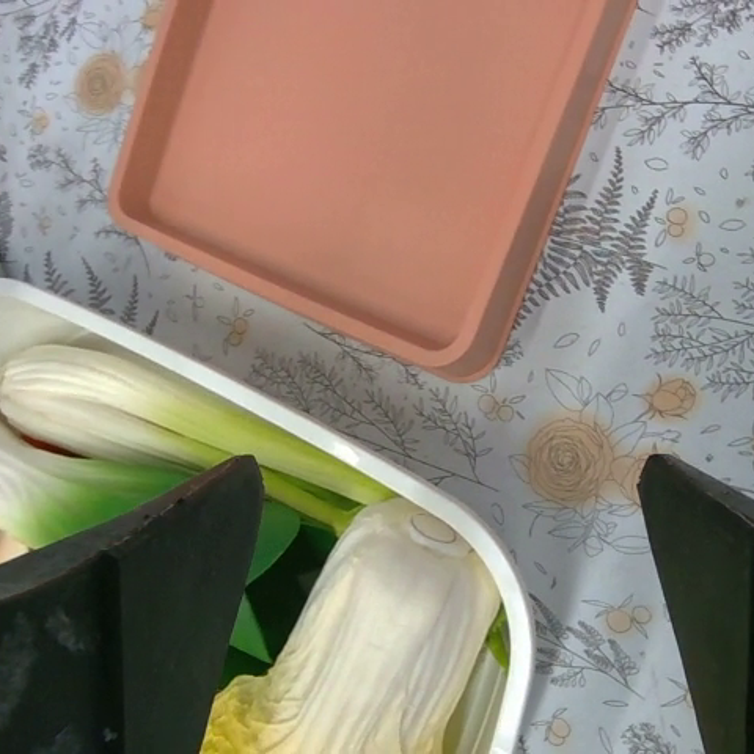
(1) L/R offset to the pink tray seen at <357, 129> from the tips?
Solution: 1.9 in left.
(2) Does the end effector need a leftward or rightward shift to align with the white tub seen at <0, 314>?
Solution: Left.
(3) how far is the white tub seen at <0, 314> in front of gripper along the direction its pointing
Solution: Approximately 6.8 in.
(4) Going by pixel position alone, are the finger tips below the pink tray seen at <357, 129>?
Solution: Yes.
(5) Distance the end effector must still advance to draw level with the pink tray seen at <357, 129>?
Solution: Approximately 9.5 in.
